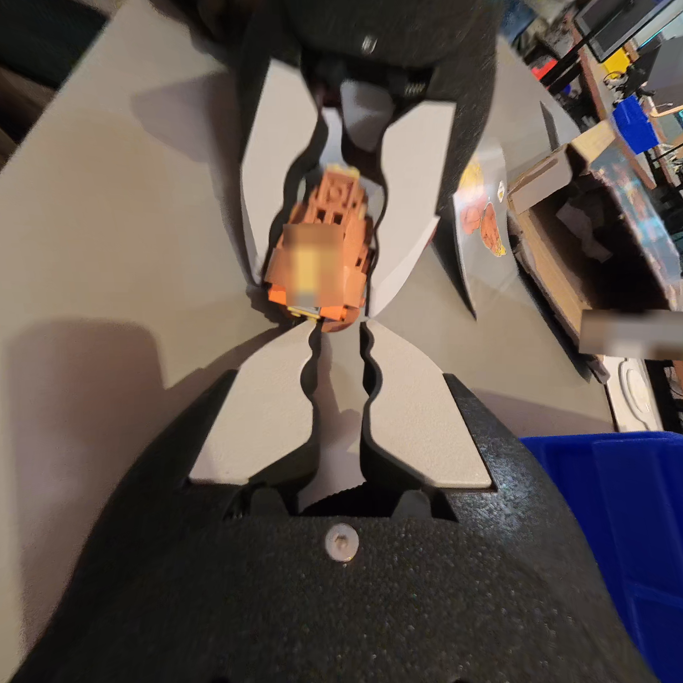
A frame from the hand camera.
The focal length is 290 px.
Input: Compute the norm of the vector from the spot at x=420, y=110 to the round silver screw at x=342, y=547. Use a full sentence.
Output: The spot at x=420, y=110 and the round silver screw at x=342, y=547 are 14.6 cm apart.
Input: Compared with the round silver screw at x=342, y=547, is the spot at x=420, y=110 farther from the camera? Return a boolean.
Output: true
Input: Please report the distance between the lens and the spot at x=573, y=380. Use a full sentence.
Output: Looking through the camera, the spot at x=573, y=380 is about 33.5 cm away.
